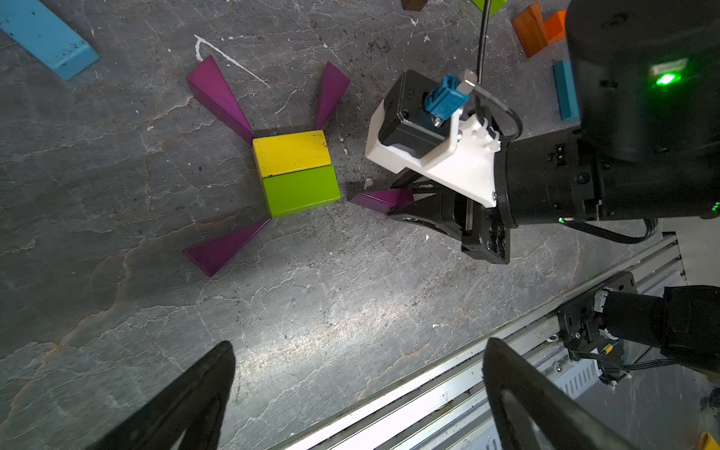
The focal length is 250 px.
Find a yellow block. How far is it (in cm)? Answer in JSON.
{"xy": [286, 153], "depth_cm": 20.6}
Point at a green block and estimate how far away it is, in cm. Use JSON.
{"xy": [296, 191], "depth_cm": 20.6}
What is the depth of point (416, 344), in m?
0.27
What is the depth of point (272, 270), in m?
0.22
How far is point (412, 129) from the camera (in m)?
0.13
